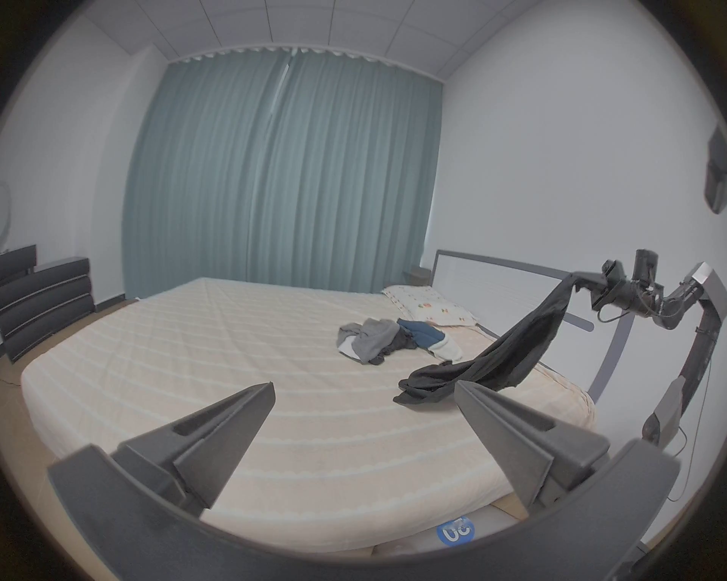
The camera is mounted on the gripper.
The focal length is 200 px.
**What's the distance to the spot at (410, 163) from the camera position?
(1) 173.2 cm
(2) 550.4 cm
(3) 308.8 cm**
(1) 173.2 cm

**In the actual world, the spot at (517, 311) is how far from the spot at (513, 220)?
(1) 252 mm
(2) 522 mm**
(2) 522 mm

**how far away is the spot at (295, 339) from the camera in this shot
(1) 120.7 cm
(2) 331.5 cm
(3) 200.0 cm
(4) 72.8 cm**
(4) 72.8 cm

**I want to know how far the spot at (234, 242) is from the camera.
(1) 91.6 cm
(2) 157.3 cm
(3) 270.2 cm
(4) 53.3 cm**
(2) 157.3 cm

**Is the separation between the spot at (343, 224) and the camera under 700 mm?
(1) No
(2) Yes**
(1) No

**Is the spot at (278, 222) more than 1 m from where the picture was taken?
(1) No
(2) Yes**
(2) Yes

